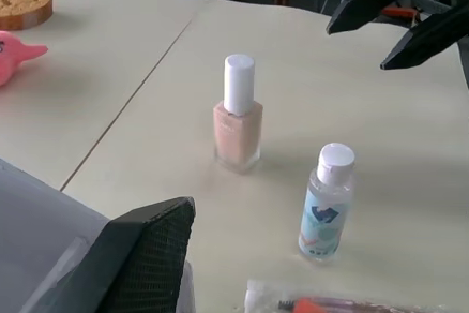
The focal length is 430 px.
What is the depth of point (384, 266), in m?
0.330
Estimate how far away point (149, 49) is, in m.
0.537
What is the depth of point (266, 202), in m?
0.370
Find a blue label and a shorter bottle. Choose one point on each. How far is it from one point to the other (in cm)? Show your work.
Blue label: pixel (322, 223), depth ≈ 30.2 cm
Shorter bottle: pixel (327, 202), depth ≈ 28.8 cm
Gap in the image plane ≈ 1.6 cm
Depth gap = 30.2 − 28.8 = 1.4 cm
Distance = √(gap in the image plane² + depth gap²) = √(1.6² + 1.4²) = 2.1 cm
